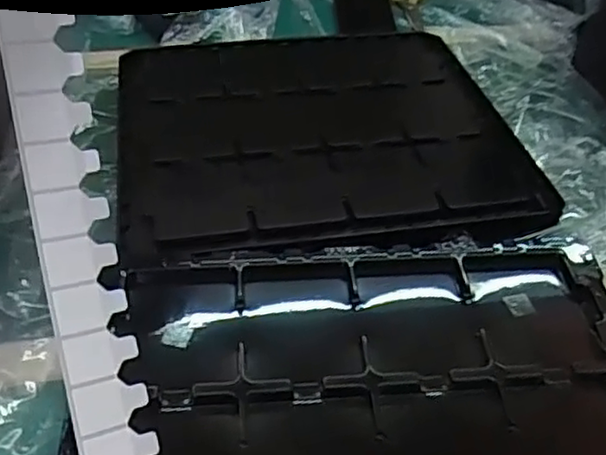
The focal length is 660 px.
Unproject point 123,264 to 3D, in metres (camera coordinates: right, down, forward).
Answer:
(-0.134, 0.027, 0.496)

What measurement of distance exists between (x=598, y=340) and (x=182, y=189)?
34.6 centimetres

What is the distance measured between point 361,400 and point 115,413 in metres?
0.186

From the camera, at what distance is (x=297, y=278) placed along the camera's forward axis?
48.5 centimetres

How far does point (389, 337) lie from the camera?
0.453m

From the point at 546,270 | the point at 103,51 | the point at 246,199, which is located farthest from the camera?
the point at 103,51

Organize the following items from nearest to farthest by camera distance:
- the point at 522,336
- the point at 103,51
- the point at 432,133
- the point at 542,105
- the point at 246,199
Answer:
the point at 522,336 → the point at 246,199 → the point at 432,133 → the point at 542,105 → the point at 103,51

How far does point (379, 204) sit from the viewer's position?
568mm

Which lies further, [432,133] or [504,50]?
[504,50]

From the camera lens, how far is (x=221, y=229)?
54.0 centimetres

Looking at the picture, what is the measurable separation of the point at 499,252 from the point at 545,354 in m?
0.088

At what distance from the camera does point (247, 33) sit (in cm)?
82.8

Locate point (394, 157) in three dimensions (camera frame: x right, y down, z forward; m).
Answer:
(0.085, -0.065, 0.611)

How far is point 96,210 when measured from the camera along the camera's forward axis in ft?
0.929

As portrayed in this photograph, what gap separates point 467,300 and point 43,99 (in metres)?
0.325

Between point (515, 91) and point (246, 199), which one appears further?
point (515, 91)

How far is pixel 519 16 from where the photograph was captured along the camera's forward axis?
0.833 meters

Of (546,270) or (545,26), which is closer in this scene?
(546,270)

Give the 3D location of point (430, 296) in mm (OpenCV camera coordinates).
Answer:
(93, 50, 484)

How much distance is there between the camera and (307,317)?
0.467 m

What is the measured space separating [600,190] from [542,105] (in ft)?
0.492

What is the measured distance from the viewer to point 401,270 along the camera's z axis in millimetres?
492

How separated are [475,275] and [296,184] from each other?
0.176m
